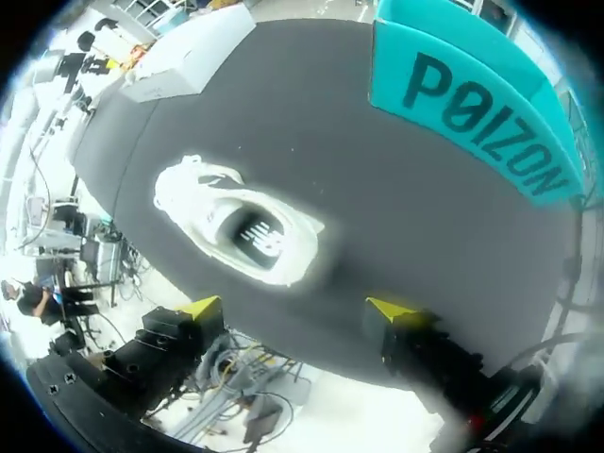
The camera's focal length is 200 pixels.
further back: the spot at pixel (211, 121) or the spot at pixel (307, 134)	The spot at pixel (211, 121)
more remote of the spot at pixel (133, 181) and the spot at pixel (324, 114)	The spot at pixel (133, 181)
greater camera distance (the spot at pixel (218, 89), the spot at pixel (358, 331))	The spot at pixel (218, 89)
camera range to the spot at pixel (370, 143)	0.249 metres
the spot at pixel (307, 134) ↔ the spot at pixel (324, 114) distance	0.044 metres
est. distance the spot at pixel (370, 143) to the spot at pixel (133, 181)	0.525 metres
